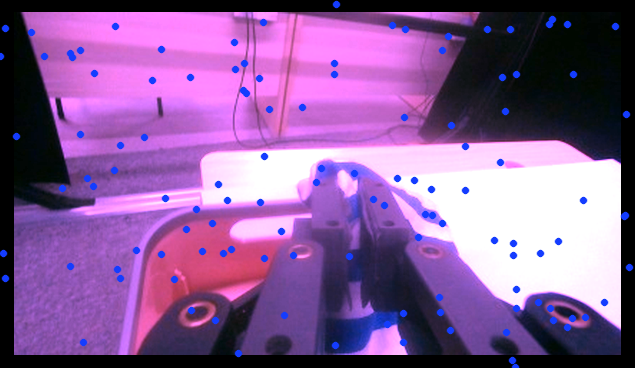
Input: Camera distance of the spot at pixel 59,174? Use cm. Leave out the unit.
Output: 98.3
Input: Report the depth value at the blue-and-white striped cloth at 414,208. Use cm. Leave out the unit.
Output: 13.5
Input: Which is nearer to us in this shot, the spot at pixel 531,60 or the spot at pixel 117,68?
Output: spot at pixel 117,68
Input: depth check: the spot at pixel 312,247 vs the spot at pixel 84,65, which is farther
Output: spot at pixel 84,65
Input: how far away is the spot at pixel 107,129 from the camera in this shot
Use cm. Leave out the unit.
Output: 137.3
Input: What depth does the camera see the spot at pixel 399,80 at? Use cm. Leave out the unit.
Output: 168.9
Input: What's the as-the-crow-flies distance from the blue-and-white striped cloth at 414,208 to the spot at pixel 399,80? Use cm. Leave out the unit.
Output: 170.7
